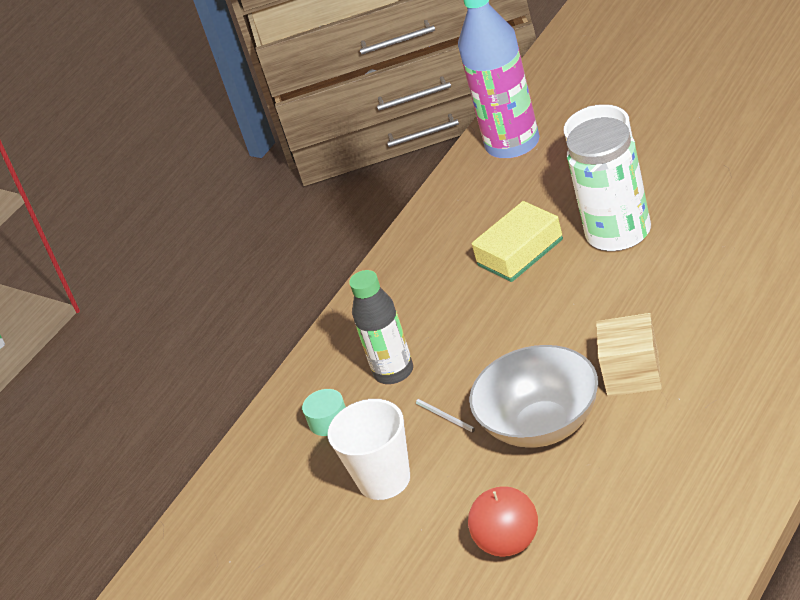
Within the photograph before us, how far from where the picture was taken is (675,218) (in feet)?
7.126

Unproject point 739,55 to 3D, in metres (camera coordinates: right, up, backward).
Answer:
(0.422, 0.304, -2.377)

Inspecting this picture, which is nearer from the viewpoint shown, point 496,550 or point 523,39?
point 496,550

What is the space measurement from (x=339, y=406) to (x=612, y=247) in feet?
1.201

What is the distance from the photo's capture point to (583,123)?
211.1 centimetres

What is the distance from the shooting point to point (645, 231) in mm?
2148

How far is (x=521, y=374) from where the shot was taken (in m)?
2.006

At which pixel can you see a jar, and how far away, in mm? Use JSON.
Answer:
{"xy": [608, 184], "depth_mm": 2085}

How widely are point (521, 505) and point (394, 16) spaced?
6.159 ft

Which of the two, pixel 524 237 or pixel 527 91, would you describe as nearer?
pixel 524 237

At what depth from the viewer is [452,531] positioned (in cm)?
189.4

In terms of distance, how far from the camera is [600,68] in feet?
7.967

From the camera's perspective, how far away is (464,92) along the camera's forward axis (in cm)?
367.3

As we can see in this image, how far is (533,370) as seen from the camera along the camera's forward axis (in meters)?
2.005

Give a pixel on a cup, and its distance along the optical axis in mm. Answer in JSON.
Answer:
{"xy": [372, 447], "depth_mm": 1977}

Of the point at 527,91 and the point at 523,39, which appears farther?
the point at 523,39

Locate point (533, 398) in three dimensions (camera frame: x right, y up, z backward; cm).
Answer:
(14.0, -10.3, -200.1)

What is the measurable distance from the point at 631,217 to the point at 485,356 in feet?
0.752

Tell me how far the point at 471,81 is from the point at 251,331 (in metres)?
1.331
